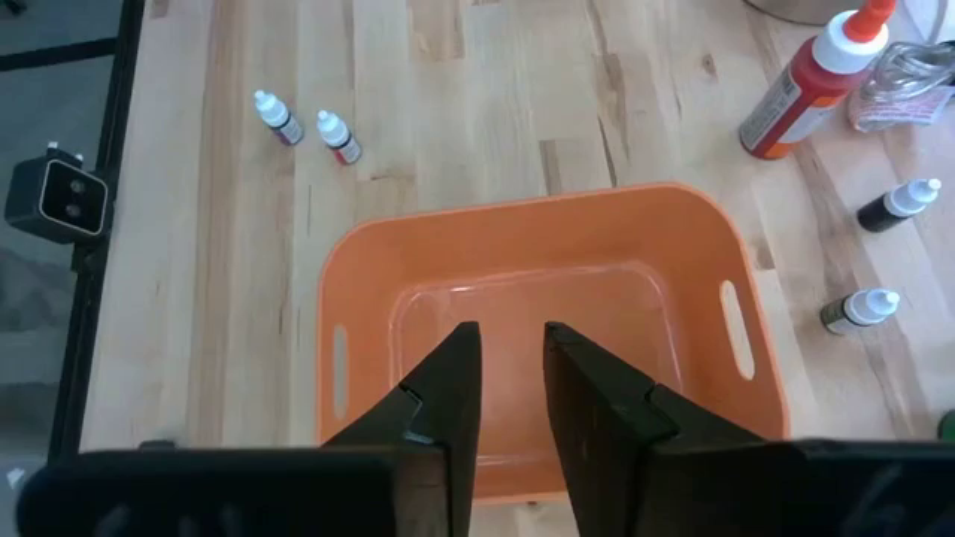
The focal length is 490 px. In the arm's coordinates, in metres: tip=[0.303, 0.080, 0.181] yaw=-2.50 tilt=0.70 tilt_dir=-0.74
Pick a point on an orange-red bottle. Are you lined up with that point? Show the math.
Orange-red bottle: at (824, 73)
Spot straight below the gripper: (545, 399)
Error right in the picture ≈ 0.152 m
Error up in the picture ≈ 0.155 m
Picture right, in the arm's axes = (cos(yaw), sin(yaw)) = (cos(-2.50), sin(-2.50)) = (-0.801, -0.598)
Picture up, in the arm's axes = (-sin(yaw), cos(yaw)) = (0.598, -0.801)
Move = error right * picture right + error up * picture up = 0.152 * (-0.801, -0.598) + 0.155 * (0.598, -0.801) = (-0.029, -0.215) m
Target = tip + move = (0.303, 0.080) + (-0.029, -0.215) = (0.274, -0.135) m
Distance to move = sqrt((-0.029)^2 + (-0.215)^2) = 0.217 m
Lined up (within 0.02 m)? 0.217 >= 0.02, so no
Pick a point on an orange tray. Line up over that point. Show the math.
Orange tray: at (612, 261)
Spot straight below the gripper: (545, 399)
Error right in the picture ≈ 0.046 m
Error up in the picture ≈ 0.082 m
Picture right, in the arm's axes = (cos(yaw), sin(yaw)) = (cos(-2.50), sin(-2.50)) = (-0.801, -0.598)
Picture up, in the arm's axes = (-sin(yaw), cos(yaw)) = (0.598, -0.801)
Move = error right * picture right + error up * picture up = 0.046 * (-0.801, -0.598) + 0.082 * (0.598, -0.801) = (0.012, -0.093) m
Target = tip + move = (0.303, 0.080) + (0.012, -0.093) = (0.315, -0.013) m
Distance to move = sqrt(0.012^2 + (-0.093)^2) = 0.094 m
Lined up to begin with (within 0.02 m)? 0.094 >= 0.02, so no
